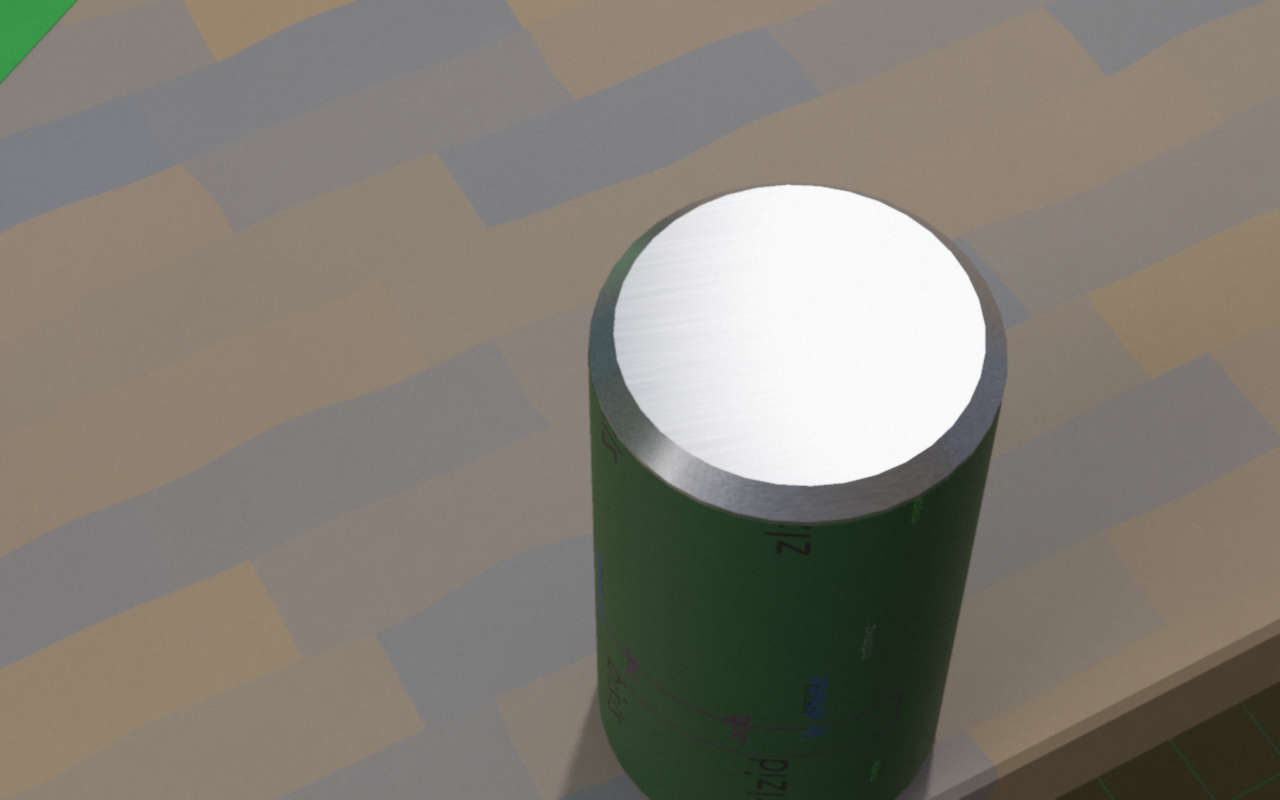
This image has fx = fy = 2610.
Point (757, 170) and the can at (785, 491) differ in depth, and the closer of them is the can at (785, 491).
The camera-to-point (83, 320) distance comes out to 560 mm.
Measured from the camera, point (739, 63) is 602 mm away.
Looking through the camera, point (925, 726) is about 477 mm away.
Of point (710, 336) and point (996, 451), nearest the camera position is point (710, 336).
